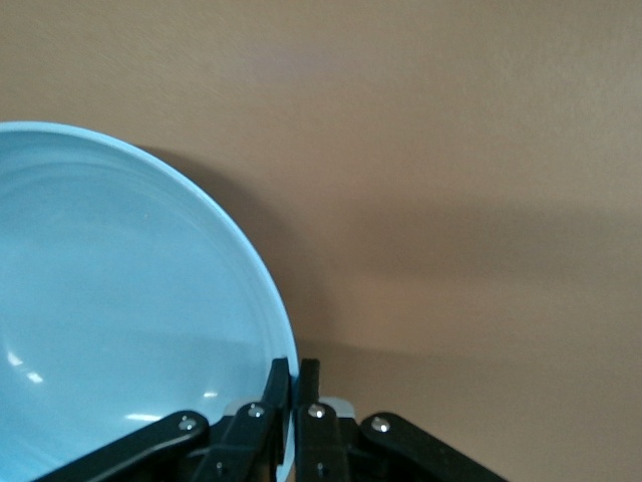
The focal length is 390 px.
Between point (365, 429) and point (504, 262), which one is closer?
point (365, 429)

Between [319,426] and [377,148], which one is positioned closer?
[319,426]

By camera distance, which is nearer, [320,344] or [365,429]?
[365,429]

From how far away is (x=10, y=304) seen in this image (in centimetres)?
17.5

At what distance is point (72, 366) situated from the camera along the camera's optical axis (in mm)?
183

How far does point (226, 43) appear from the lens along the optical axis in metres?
0.152

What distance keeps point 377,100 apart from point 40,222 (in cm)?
15.2

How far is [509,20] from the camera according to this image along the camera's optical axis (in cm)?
14.5

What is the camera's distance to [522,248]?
0.167m

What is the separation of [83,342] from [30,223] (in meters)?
0.059

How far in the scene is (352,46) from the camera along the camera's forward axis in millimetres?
150

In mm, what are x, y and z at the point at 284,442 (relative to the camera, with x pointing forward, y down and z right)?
(135, 70, -14)

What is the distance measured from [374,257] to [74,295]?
0.137 metres

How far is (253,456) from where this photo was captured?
0.091 meters

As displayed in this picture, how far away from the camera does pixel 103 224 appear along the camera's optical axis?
0.165 metres

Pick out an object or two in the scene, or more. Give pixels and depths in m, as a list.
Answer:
- blue plate (119, 300): 0.174 m

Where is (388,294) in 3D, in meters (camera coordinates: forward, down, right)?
(0.174, 0.023, 0.029)

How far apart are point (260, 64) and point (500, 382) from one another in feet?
0.581
